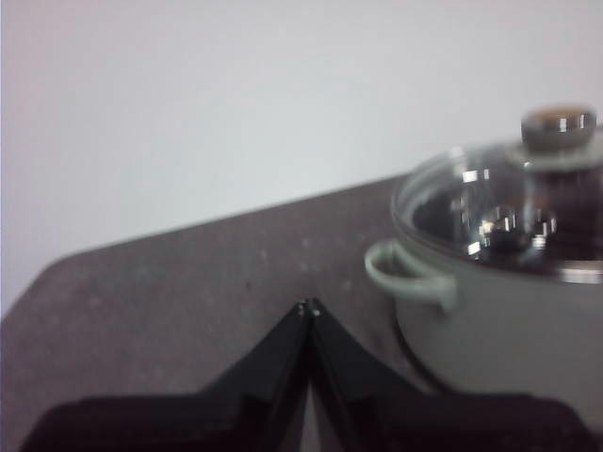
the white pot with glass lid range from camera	25 centimetres.
